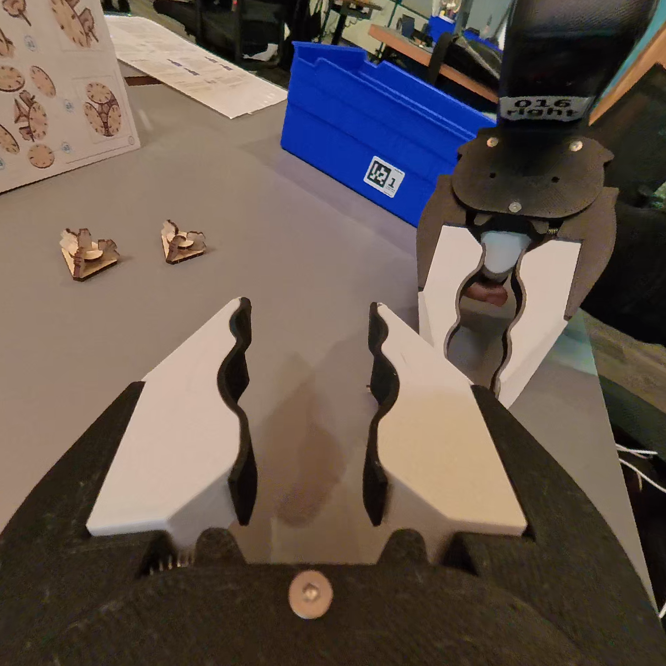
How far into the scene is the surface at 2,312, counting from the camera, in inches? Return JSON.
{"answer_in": 6.9}
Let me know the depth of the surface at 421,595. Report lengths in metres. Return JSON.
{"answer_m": 0.050}
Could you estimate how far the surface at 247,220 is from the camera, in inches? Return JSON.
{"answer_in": 12.5}
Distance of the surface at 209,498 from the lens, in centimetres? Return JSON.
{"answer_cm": 6.5}
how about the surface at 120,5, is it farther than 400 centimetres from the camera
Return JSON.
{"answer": false}
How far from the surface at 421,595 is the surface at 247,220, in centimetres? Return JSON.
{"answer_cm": 31.1}
